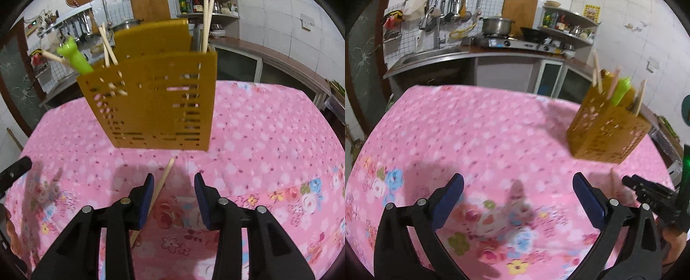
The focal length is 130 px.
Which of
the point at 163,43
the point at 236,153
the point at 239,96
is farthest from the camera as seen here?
the point at 239,96

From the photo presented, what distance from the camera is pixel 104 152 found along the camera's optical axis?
7.91 inches

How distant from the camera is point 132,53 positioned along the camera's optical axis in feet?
0.51

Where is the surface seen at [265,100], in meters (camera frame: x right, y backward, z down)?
(0.221, -0.252, -0.099)

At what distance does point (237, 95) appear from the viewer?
268 millimetres

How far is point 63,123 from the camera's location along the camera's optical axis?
0.29 meters

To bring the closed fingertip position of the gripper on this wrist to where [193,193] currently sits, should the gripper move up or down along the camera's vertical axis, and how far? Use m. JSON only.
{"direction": "down", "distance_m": 0.024}

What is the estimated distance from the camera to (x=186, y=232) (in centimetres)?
11.8

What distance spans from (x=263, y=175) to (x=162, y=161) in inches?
5.65

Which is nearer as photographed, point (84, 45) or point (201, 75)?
point (201, 75)

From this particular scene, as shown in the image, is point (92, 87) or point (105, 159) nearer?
point (92, 87)

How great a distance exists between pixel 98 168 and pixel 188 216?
0.15 metres

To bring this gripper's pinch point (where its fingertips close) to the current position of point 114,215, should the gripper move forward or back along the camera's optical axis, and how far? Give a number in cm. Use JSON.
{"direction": "back", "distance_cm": 6.7}

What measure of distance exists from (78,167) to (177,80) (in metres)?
0.21

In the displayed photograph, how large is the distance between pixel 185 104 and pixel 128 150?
11.8 centimetres

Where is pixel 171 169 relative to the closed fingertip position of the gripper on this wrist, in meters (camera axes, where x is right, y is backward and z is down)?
(-0.002, -0.040, 0.000)

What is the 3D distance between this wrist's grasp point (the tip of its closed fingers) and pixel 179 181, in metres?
0.03

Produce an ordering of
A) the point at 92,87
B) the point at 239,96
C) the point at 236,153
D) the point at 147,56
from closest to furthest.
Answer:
the point at 147,56 → the point at 92,87 → the point at 236,153 → the point at 239,96

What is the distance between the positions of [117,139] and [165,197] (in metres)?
0.11

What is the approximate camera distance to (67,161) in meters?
0.20

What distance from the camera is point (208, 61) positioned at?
0.313ft

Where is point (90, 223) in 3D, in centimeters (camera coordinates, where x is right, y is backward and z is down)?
(-4.6, -5.3, 4.6)

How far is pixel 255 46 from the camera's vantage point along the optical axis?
2.653 ft

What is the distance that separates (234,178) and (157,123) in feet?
0.39

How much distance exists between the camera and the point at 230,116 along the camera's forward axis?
0.728 feet

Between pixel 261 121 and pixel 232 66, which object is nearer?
pixel 261 121

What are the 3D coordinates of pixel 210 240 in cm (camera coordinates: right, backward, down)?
(4.0, -10.9, 10.5)
